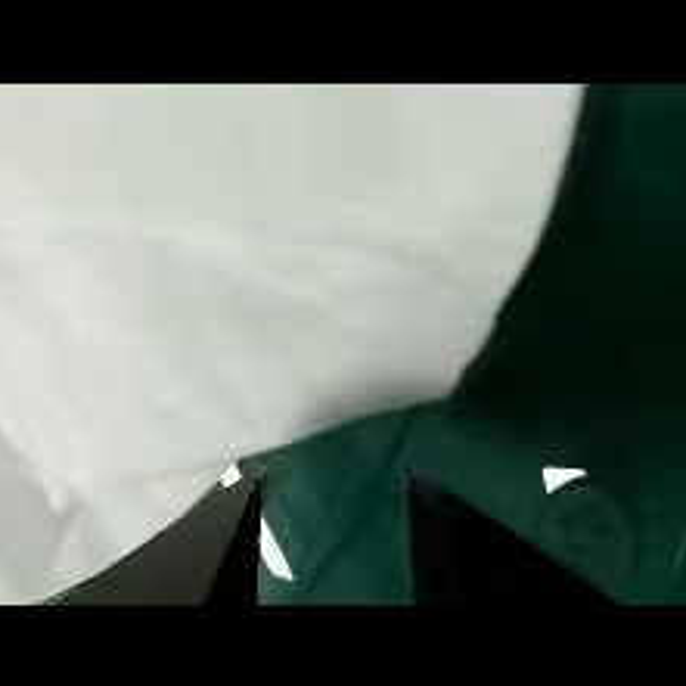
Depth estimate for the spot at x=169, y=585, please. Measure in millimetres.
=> 106 millimetres
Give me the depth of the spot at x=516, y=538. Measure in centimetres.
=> 12.5 centimetres
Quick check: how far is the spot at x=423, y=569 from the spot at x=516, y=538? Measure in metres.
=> 0.028 metres
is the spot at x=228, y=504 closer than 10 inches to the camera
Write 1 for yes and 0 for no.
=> 1
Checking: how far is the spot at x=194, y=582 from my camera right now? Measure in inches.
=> 4.3 inches
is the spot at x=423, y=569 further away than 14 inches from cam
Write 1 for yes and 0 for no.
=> 0
